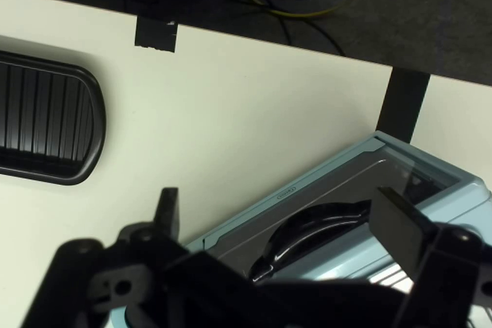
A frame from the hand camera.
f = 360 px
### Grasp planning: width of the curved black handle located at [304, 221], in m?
Looks like 0.037 metres.

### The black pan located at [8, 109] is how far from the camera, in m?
Close to 0.455 metres.

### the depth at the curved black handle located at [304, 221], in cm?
I'd say 30.8 centimetres.

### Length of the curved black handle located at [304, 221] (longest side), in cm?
Around 10.1 centimetres long.

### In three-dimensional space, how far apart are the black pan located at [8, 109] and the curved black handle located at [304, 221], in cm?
Best guess: 38.5 centimetres.

